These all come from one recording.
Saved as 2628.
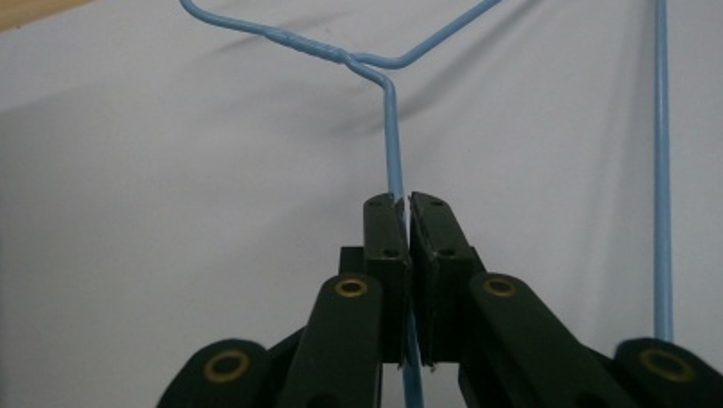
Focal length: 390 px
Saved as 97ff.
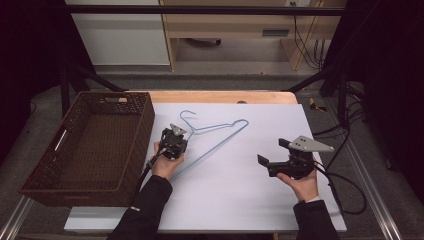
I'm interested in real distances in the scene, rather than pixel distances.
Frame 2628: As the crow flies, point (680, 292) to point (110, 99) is twenty-five centimetres.
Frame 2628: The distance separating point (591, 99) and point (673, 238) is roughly seven centimetres.
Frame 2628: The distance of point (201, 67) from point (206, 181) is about seven centimetres.
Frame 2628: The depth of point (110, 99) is nineteen centimetres.
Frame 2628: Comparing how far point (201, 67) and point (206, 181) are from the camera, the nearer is point (206, 181).
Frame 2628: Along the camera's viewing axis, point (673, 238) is fourteen centimetres out.
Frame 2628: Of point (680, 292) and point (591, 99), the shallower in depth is point (680, 292).
